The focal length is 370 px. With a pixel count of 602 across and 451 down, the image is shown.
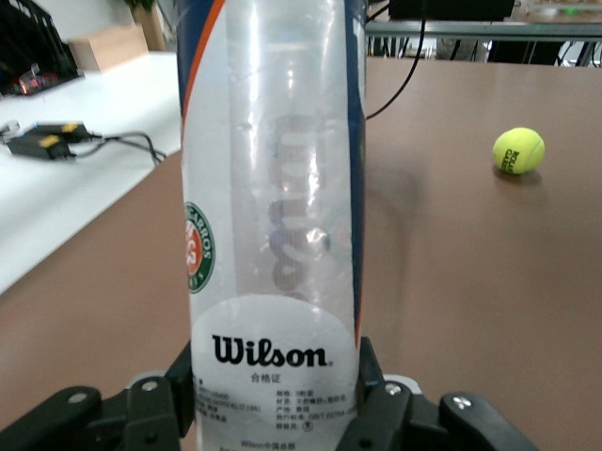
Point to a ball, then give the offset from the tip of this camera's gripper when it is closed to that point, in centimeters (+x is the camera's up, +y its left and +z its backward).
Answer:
(518, 150), offset (17.6, -32.1, -36.0)

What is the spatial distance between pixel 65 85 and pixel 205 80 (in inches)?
47.38

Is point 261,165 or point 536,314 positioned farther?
point 536,314

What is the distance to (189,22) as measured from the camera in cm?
10.3

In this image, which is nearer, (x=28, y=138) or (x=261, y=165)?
(x=261, y=165)

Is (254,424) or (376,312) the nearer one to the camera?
(254,424)

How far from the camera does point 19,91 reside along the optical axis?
97.2 centimetres

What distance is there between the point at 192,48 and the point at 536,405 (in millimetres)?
347

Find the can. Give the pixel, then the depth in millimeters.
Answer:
[273,188], 102 millimeters

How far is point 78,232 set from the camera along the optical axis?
0.492 metres

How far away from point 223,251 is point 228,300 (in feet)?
0.047

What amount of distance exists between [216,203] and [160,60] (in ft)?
4.322

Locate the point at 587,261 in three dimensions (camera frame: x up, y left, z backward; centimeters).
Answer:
(-3.7, -32.4, -41.3)

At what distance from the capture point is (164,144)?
0.704 m

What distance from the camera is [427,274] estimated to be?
40.6 cm

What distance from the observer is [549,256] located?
0.421 meters

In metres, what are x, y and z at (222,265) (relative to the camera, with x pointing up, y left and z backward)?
(-0.010, 0.024, -0.106)

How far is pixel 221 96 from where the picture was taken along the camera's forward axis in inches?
4.00

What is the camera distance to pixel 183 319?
370 millimetres
